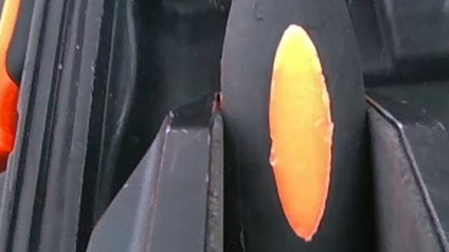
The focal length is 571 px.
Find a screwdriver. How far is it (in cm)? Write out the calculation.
Position in the image: (291, 95)
Endpoints: (225, 42), (356, 40)
Size in pixels = sqrt((356 - 225)^2 + (42 - 40)^2) = 131 px
Actual size: about 1.9 cm
Distance = focal length * actual size / size in pixels = 571 * 1.9 / 131 = 8.3 cm
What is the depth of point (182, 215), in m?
0.06
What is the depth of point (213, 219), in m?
0.06
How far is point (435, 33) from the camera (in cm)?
12.4
